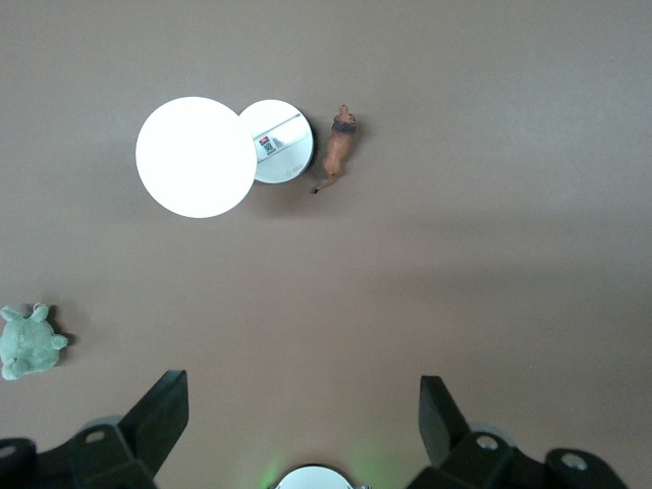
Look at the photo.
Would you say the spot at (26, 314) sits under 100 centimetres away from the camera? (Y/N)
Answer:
Y.
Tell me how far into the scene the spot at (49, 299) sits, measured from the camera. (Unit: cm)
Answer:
It's 65.9 centimetres away.
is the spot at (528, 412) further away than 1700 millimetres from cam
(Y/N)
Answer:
N.
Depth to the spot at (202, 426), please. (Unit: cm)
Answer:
70.1 centimetres.
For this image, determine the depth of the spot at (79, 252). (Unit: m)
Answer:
Roughly 0.641 metres from the viewpoint.
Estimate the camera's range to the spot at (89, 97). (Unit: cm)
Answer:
It's roughly 59.2 centimetres from the lens.
